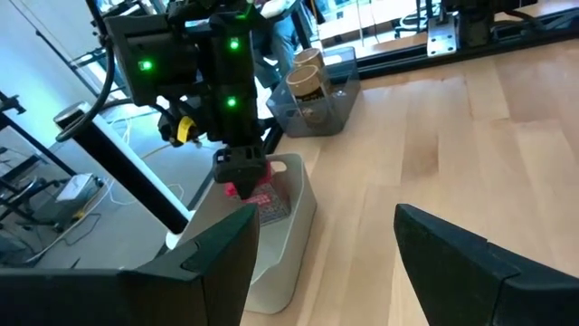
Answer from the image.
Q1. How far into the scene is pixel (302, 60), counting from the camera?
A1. 54.6cm.

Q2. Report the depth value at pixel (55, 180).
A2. 285.1cm.

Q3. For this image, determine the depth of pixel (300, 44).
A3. 224.8cm.

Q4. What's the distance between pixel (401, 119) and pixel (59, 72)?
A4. 452.3cm.

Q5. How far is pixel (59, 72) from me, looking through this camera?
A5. 361.4cm.

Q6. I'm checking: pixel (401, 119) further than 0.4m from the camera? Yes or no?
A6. Yes.

